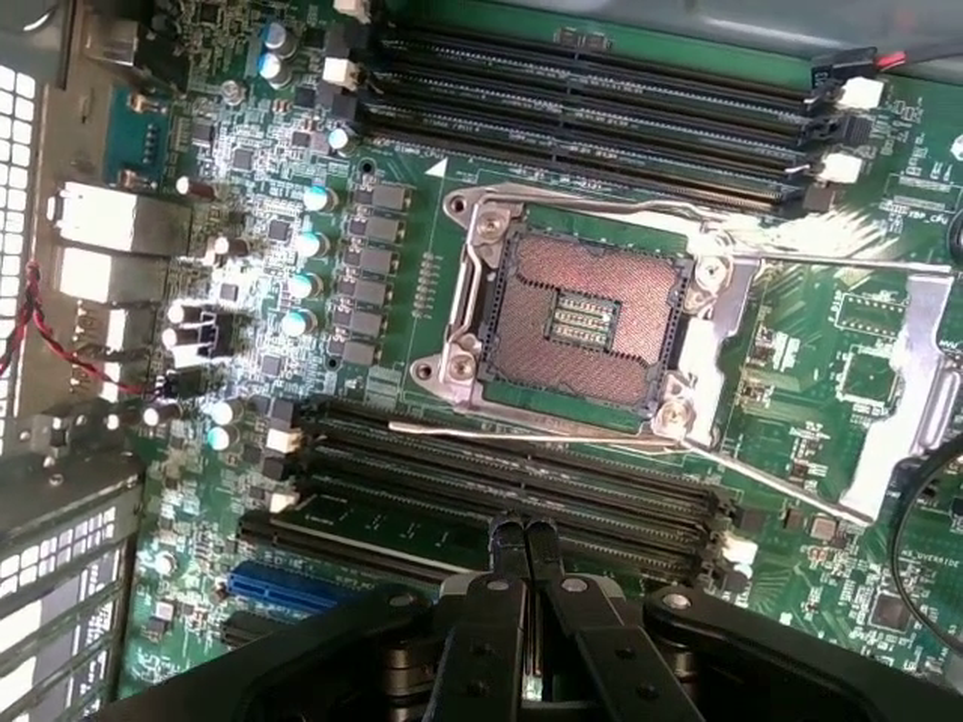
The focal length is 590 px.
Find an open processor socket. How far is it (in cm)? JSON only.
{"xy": [589, 316], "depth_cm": 19.0}
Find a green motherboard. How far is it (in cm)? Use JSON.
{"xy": [843, 376], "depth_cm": 18.5}
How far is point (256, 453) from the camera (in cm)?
20.9
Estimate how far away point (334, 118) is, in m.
0.179
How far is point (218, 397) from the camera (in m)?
0.209
